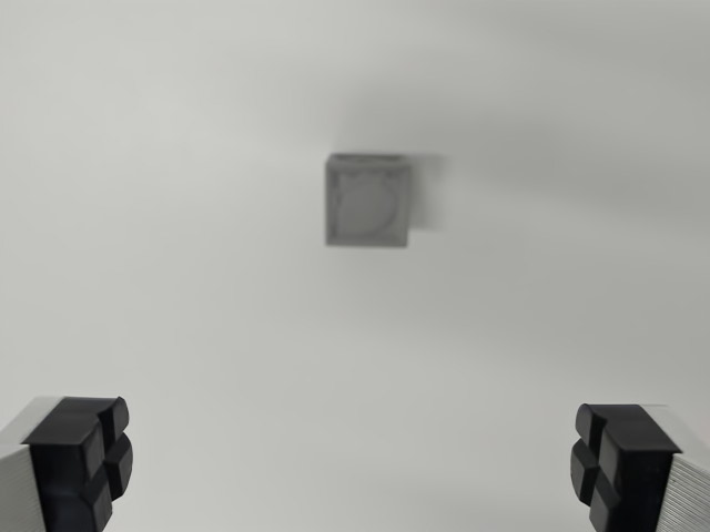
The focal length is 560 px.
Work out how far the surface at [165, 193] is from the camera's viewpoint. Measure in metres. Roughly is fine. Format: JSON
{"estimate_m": 0.41}

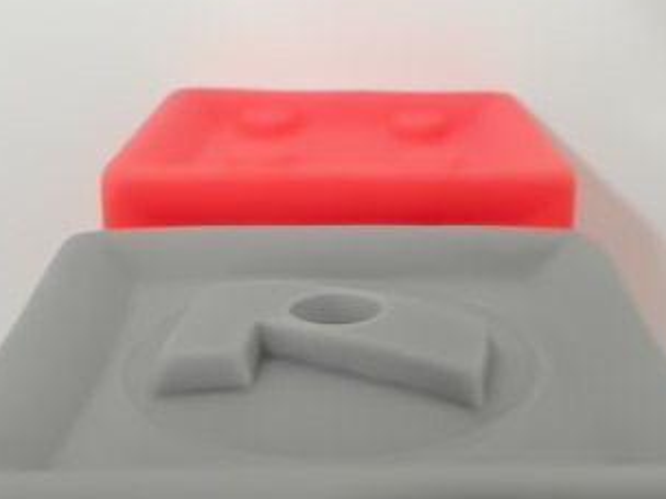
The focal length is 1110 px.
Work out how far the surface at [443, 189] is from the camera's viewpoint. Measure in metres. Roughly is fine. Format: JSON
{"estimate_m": 0.12}

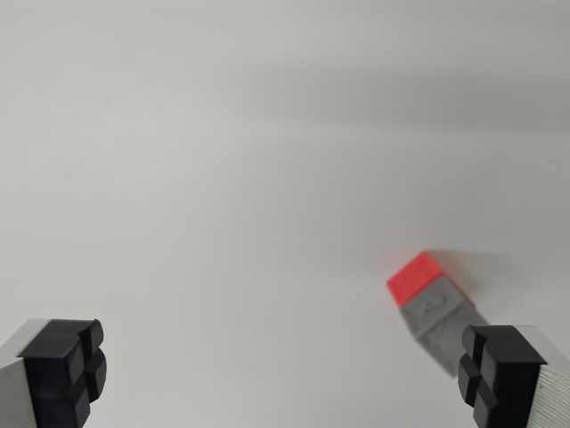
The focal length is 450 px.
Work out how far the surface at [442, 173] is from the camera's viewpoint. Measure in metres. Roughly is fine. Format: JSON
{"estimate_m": 0.45}

